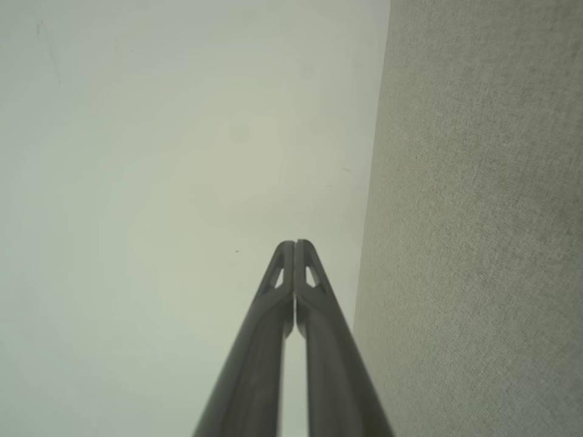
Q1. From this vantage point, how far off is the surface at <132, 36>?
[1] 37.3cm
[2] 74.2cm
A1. [1] 37.3cm

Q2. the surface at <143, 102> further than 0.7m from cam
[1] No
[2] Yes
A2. [1] No

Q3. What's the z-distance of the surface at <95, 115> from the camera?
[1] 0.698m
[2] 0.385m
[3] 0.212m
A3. [2] 0.385m

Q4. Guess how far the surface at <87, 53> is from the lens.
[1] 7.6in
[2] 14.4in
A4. [2] 14.4in

